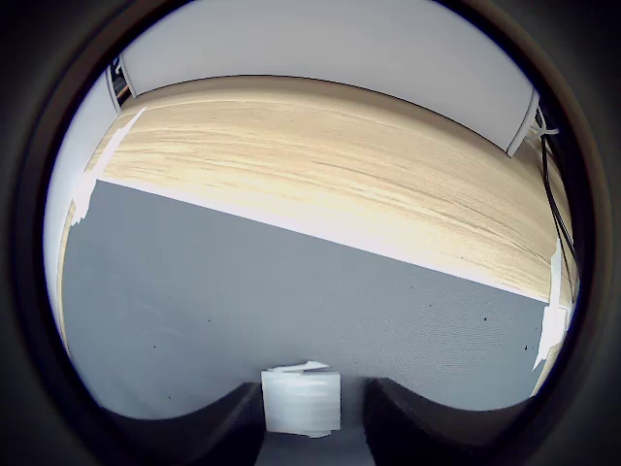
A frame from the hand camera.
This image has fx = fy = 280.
Q: the spot at pixel (302, 402) or the surface at (338, 265) nearer to camera
A: The spot at pixel (302, 402)
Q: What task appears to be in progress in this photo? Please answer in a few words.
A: Handling a small object with a gripper.
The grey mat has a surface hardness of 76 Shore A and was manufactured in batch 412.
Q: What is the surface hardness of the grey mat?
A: The surface hardness of the grey mat is 76 Shore A.
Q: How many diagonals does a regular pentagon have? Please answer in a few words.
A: Five diagonals.
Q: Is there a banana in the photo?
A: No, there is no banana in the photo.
Q: How far into the scene is the surface at (390, 110), counting from the camera? I need it in inches. Round it.
A: 5 inches
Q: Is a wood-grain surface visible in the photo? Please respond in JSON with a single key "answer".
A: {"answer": "yes"}
